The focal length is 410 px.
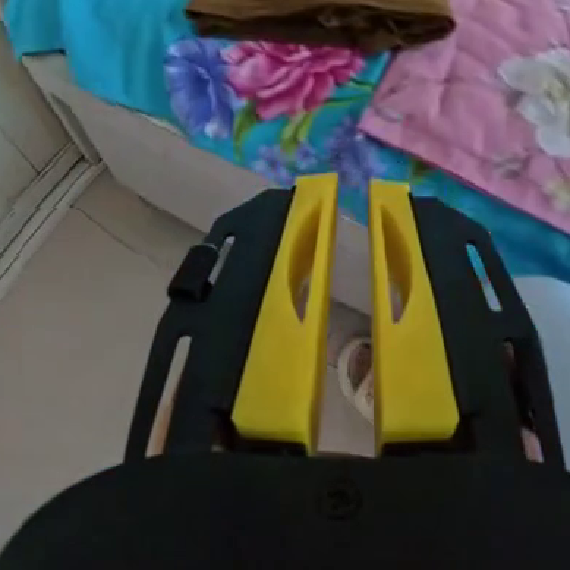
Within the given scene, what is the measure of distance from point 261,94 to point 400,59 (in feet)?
0.539

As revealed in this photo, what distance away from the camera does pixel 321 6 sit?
15.86 inches

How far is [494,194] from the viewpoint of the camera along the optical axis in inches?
14.28

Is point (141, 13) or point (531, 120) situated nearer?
point (531, 120)

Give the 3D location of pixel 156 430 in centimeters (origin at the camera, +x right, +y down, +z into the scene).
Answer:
(-2.4, 2.7, 7.5)

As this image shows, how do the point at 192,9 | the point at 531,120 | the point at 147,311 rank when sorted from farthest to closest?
the point at 147,311 > the point at 192,9 > the point at 531,120

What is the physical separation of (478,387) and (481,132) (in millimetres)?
375

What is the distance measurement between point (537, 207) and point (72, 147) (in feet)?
4.505

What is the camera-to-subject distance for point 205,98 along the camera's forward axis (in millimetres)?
453

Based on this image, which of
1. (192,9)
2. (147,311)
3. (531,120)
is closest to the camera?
(531,120)

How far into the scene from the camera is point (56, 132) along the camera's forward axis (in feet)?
3.800

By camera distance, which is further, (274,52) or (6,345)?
(6,345)

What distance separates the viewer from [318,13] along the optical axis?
0.413m

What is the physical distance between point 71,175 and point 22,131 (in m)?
0.261

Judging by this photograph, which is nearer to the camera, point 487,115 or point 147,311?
point 487,115

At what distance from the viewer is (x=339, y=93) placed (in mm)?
410

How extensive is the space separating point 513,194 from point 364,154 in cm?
16.1

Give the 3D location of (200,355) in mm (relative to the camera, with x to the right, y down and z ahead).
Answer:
(-16, 14, 79)

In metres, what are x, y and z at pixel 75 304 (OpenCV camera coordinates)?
(-0.632, 0.083, 1.198)

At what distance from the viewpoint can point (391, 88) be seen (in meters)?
0.390

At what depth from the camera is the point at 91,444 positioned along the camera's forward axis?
42.76 inches

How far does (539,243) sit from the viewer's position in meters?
0.383

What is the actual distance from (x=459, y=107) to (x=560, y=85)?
0.428 feet
